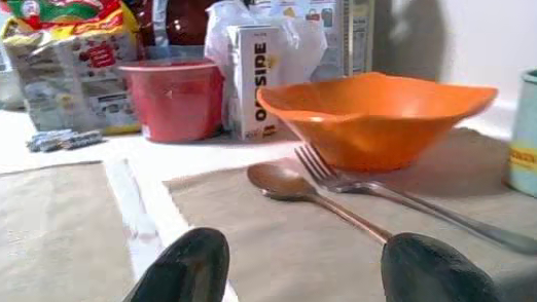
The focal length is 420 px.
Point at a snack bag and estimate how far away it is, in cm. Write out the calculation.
Pixel: (68, 43)
Edges: (15, 68), (137, 59)
Span in the image = sqrt((137 - 15)**2 + (68 - 59)**2) = 122 px
True span ~ 13.0 cm
Distance = focal length * true span / span in the image = 420 * 13.0 / 122 = 44.8 cm
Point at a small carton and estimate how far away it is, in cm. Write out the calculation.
Pixel: (253, 43)
Edges: (231, 82), (279, 83)
Span in the image = sqrt((279 - 231)**2 + (83 - 82)**2) = 48 px
True span ~ 5.0 cm
Distance = focal length * true span / span in the image = 420 * 5.0 / 48 = 43.8 cm
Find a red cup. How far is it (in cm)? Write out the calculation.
Pixel: (178, 95)
Edges: (133, 103), (221, 100)
Span in the image = sqrt((221 - 133)**2 + (103 - 100)**2) = 88 px
True span ~ 9.4 cm
Distance = focal length * true span / span in the image = 420 * 9.4 / 88 = 44.9 cm
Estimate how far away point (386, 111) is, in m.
0.41
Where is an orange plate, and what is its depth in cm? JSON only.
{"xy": [358, 126], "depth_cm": 27.9}
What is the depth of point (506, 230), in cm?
23.9
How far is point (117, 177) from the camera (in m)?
0.35
